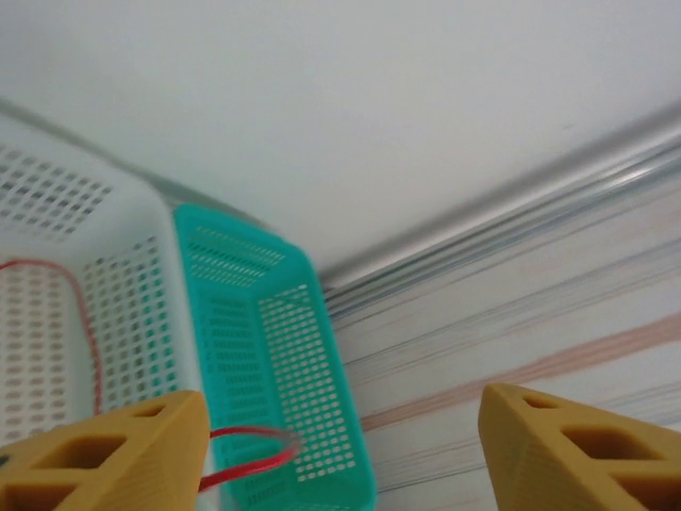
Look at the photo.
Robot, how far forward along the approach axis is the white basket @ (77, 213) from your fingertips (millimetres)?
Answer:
274 millimetres.
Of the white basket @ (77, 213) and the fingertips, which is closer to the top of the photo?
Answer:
The white basket @ (77, 213).
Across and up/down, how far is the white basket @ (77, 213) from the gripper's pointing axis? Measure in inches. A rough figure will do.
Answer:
Left 9 inches / down 2 inches.
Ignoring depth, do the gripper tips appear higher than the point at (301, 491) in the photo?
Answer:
Yes.
